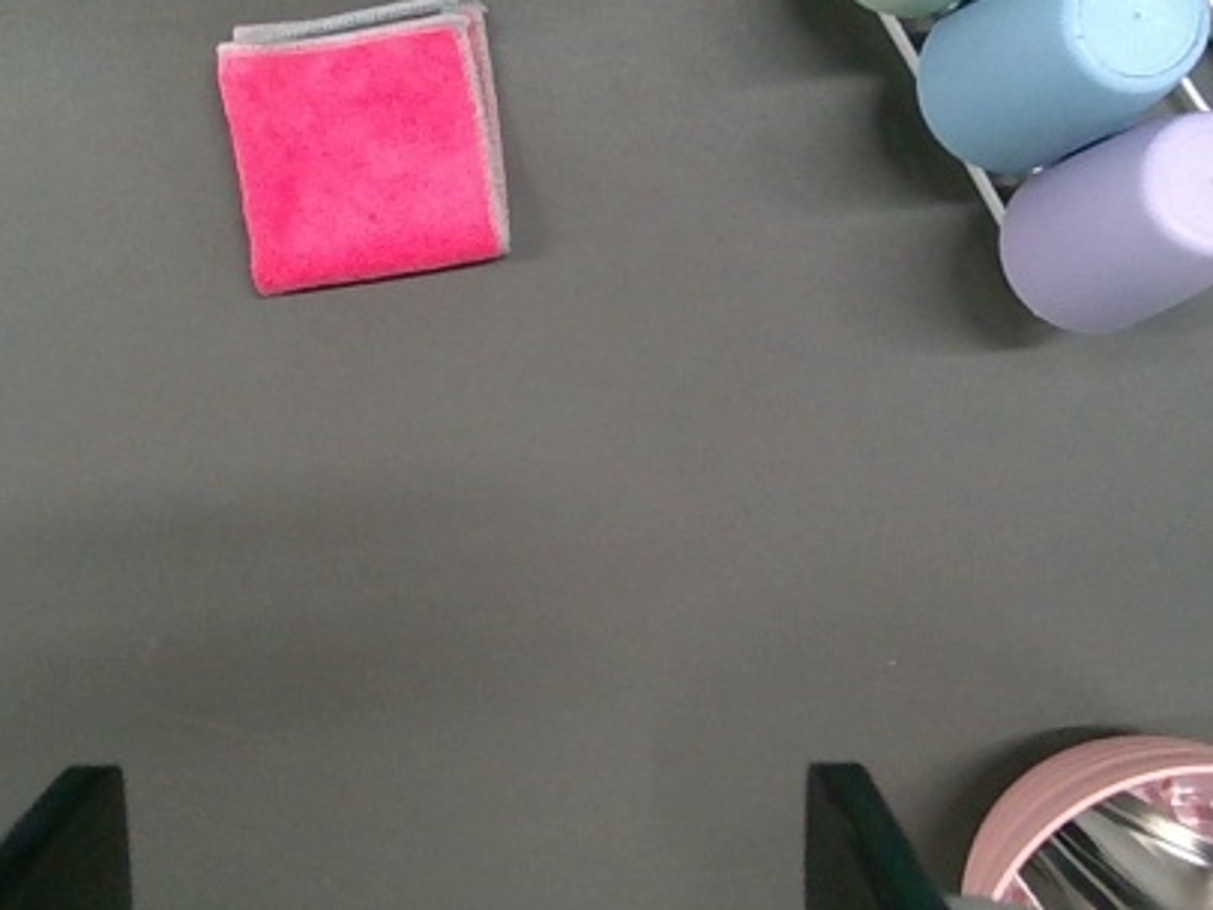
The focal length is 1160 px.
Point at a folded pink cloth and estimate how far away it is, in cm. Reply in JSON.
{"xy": [363, 148], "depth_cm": 53.7}
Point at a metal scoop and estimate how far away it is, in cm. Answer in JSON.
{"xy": [1172, 875], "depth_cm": 55.5}
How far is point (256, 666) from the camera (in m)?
0.604
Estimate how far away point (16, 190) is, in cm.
56.0
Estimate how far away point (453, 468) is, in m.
0.583
